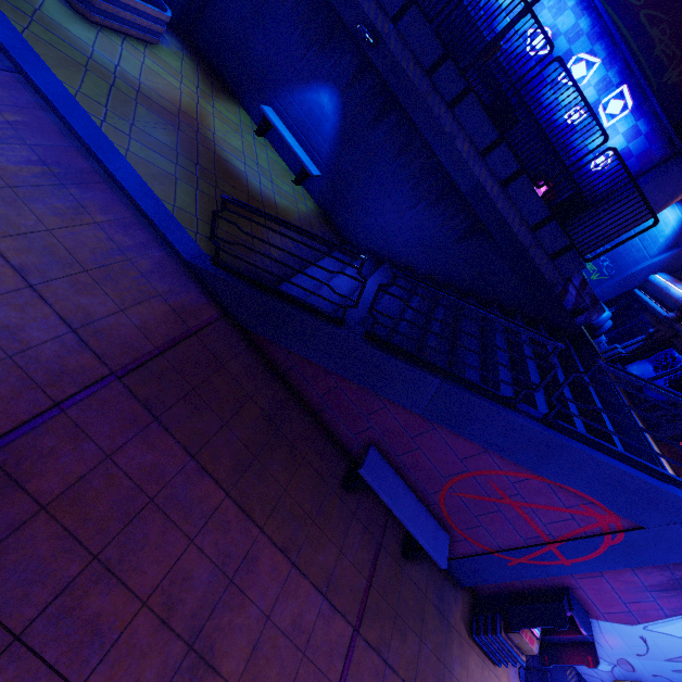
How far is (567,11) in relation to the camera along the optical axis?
1204cm

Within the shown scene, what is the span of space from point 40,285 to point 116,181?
255 cm

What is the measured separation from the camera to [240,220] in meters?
7.91

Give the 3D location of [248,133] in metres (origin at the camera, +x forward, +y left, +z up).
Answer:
(10.37, 2.77, 6.23)

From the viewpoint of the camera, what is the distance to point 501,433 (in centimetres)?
550

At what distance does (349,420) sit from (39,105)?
289 inches

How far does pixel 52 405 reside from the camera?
384 cm

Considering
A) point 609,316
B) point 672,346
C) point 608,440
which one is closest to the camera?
point 608,440

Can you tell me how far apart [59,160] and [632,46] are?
59.5 ft

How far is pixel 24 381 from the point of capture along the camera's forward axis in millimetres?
3763

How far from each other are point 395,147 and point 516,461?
28.8 ft

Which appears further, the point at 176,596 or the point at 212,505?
the point at 212,505

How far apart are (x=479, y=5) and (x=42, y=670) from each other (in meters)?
19.6

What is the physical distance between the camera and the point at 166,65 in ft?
29.0

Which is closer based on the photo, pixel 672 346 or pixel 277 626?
pixel 277 626

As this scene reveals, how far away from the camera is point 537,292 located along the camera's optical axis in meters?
10.3

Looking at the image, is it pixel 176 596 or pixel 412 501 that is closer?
pixel 176 596

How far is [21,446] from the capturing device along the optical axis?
3.50m

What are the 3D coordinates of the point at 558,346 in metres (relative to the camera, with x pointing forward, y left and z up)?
(4.80, -3.02, -0.08)

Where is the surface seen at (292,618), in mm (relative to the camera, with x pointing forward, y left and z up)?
(4605, 635, -3653)

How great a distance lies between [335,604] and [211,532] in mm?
2260

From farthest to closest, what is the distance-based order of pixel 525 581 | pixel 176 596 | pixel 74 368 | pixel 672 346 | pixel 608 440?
pixel 672 346
pixel 525 581
pixel 608 440
pixel 74 368
pixel 176 596

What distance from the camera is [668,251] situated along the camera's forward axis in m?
19.0
